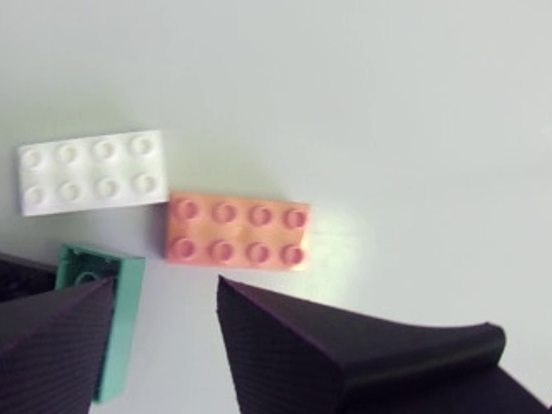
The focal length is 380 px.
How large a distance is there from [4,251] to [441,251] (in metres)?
0.243

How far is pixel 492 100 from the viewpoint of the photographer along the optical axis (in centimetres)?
24.6

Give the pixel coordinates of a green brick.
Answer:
[127,326]

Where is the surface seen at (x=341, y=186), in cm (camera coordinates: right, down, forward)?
(3.5, -1.1, 19.9)

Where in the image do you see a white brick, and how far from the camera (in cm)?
[94,171], 14.3 cm

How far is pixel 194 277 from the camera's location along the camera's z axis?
0.570ft

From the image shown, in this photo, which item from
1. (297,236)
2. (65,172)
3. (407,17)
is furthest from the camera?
(407,17)

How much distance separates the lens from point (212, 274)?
17.7 cm

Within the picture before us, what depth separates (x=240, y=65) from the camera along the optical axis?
0.185 meters

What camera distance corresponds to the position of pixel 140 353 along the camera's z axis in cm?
16.4

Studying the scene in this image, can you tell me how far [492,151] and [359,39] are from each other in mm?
127

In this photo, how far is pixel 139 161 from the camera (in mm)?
149

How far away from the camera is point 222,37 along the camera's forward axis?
0.183 metres

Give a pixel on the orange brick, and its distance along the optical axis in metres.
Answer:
(235, 232), 0.161 metres

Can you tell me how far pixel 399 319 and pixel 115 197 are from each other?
16.9 centimetres

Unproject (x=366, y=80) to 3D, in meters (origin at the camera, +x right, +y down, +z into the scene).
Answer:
(0.055, -0.070, 0.208)

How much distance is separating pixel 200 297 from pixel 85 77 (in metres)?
0.122

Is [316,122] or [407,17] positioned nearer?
[316,122]

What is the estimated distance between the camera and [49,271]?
0.449 feet
